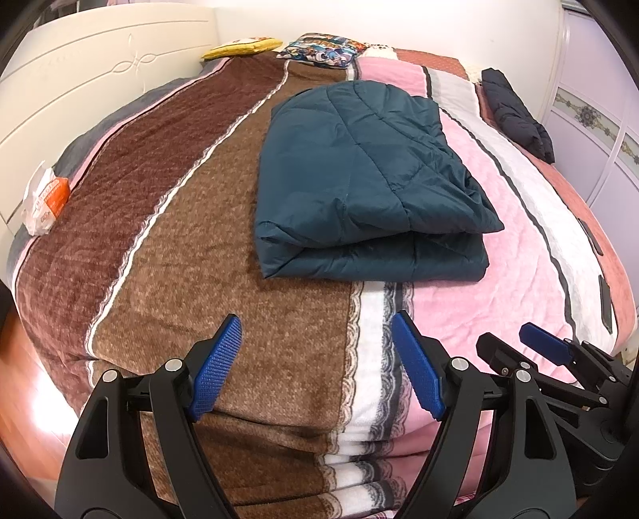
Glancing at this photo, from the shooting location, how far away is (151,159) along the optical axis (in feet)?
1.289

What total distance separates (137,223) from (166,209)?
0.051 metres

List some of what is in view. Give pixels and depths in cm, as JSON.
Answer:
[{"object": "folded dark teal quilted jacket", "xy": [368, 188], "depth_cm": 19.9}]

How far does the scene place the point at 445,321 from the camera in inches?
9.48

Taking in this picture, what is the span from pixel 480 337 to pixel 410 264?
0.120 m

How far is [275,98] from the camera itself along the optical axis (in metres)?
0.656

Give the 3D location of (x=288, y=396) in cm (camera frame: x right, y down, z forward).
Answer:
(-2.3, 12.6, 19.4)

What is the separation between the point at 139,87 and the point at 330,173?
100.9cm

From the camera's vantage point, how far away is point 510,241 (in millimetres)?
319

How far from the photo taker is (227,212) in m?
0.311

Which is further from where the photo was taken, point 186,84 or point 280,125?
point 186,84

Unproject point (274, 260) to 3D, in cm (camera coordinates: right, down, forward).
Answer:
(-3.6, 0.4, 22.3)

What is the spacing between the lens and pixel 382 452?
7.18 inches

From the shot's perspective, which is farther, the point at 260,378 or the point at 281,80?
the point at 281,80

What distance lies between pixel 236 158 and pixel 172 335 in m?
0.316

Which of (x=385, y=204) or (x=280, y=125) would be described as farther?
(x=280, y=125)

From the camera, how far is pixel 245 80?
825mm

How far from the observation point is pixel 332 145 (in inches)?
9.10
